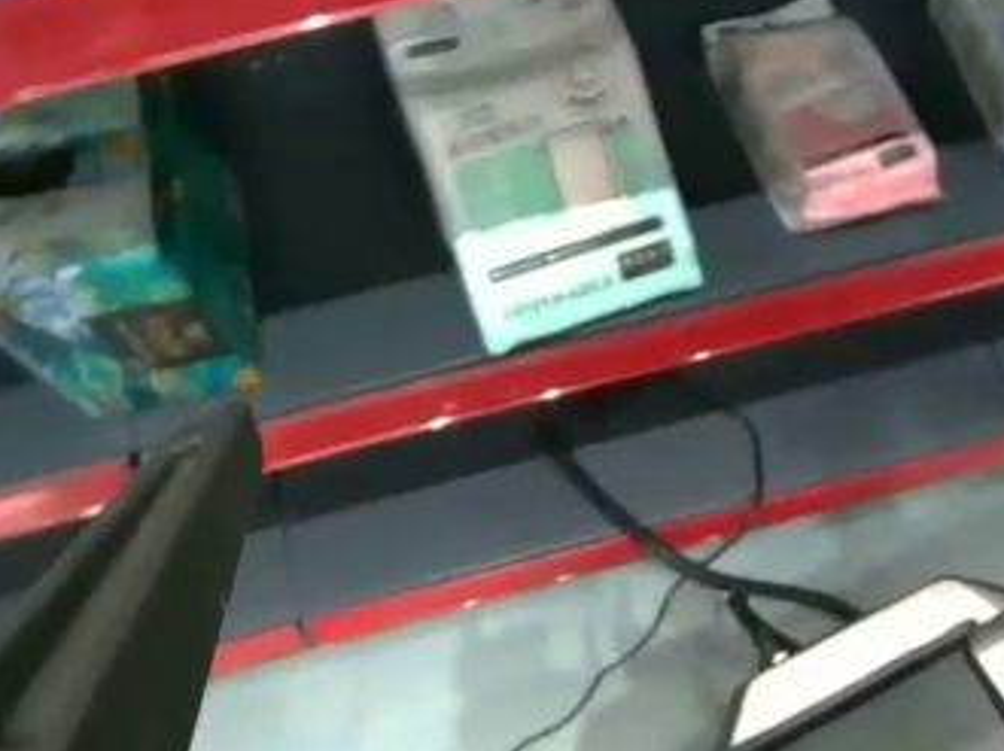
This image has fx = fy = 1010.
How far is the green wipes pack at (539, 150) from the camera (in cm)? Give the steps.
Physical size ≈ 16.7 cm
Edge pixels: (433, 187), (652, 112)
Apparent size = √((652 − 433)² + (187 − 112)²) = 231 px
Distance = focal length × physical size ÷ apparent size = 1010 × 16.7 ÷ 231 = 73.0 cm
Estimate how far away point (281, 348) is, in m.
0.764
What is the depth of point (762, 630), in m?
1.162
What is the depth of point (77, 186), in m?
0.593
